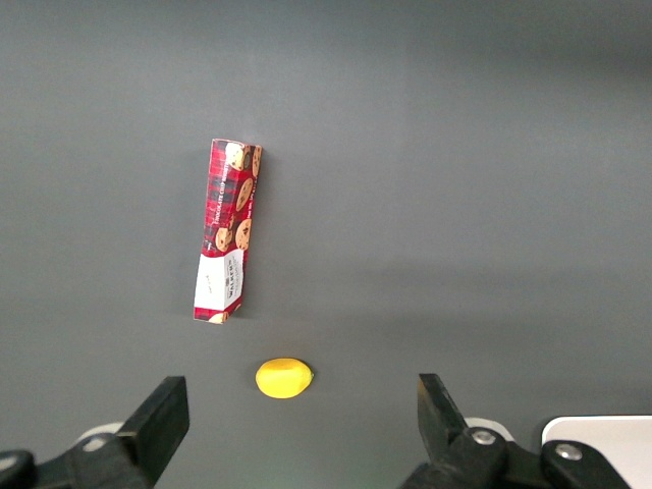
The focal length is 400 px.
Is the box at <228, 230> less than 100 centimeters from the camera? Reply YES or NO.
YES

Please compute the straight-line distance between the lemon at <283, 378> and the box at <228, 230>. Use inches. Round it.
Just about 9 inches.

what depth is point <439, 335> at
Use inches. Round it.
The camera is 24 inches from point <439, 335>.

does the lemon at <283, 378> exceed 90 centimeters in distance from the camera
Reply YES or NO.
NO

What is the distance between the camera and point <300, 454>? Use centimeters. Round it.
About 63 centimeters.

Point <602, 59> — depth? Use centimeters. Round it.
Roughly 53 centimeters.

